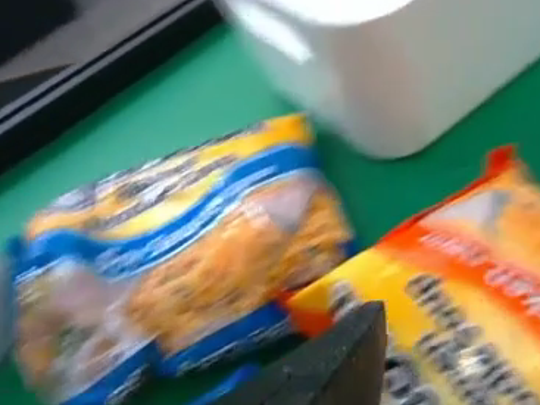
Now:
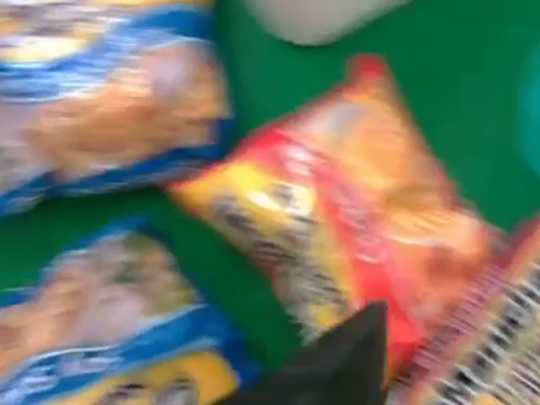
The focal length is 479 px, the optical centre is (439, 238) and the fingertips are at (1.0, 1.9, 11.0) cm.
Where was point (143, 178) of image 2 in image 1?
[260, 330]
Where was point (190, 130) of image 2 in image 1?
[312, 259]
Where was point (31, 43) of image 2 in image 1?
[136, 215]
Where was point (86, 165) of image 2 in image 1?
[193, 327]
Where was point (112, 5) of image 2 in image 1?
[216, 160]
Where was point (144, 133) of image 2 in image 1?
[261, 273]
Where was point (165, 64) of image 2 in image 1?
[277, 197]
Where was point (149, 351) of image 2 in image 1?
out of view
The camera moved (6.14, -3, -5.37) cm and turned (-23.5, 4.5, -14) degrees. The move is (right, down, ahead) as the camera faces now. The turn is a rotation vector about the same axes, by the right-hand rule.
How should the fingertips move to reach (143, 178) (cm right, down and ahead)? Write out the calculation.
Same point in image 1: (260, 330)
Lens distortion: small
With the camera's turn undone = (260, 330) rotated by (23.5, -4.5, 14) degrees = (217, 78)
Parallax in y = 78 - 178 = -100 px
Pixels from centre = 78 - 238 = -160 px
Depth = (focal length * move down - pixels from centre * move ahead) / parallax = (479 * (-3) - (-160) * (-5.37)) / (-100) = (-1437 - 859.2) / (-100) = -2296.2 / (-100) = 23.0 cm
Right of the camera ≈ -14.4 cm
Down from the camera ≈ -2.9 cm
Offset = (right, down, depth) - fingertips = (-14.4, -2.9, 23.0) - (1.0, 1.9, 11.0) = (-15.4, -4.8, 12.0) cm
Between the fingers? no
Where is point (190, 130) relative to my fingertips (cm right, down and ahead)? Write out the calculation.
Same point in image 1: (312, 259)
Lens distortion: small
With the camera's turn undone = (312, 259) rotated by (23.5, -4.5, 14) degrees = (282, 13)
Parallax in y = 13 - 130 = -117 px
Pixels from centre = 13 - 238 = -225 px
Depth = (focal length * move down - pixels from centre * move ahead) / parallax = (479 * (-3) - (-225) * (-5.37)) / (-117) = (-1437 - 1208.25) / (-117) = -2645.25 / (-117) = 22.6 cm
Right of the camera ≈ -11.9 cm
Down from the camera ≈ -5.2 cm
Offset = (right, down, depth) - fingertips = (-11.9, -5.2, 22.6) - (1.0, 1.9, 11.0) = (-12.9, -7.1, 11.6) cm
Between the fingers? no
